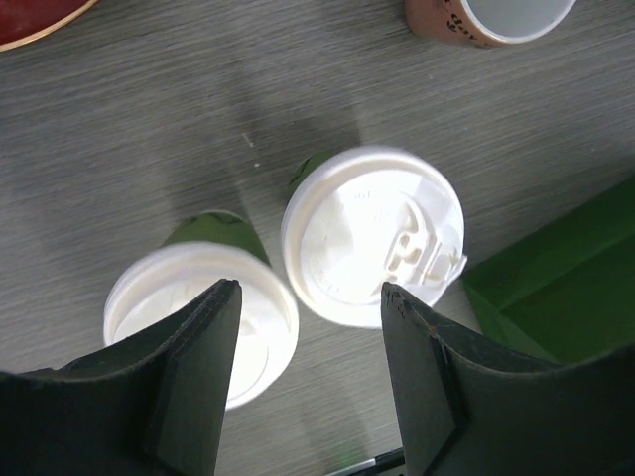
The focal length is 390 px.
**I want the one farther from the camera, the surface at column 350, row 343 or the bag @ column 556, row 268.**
The surface at column 350, row 343

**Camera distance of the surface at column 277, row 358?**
0.190 m

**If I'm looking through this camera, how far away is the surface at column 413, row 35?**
0.259 m

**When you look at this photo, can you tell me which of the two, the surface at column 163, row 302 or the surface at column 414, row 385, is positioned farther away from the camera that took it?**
The surface at column 163, row 302

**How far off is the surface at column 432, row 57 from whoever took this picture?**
0.266 m

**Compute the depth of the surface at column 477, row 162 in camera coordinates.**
0.300 m

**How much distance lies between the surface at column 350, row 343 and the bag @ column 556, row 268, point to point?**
0.172 m

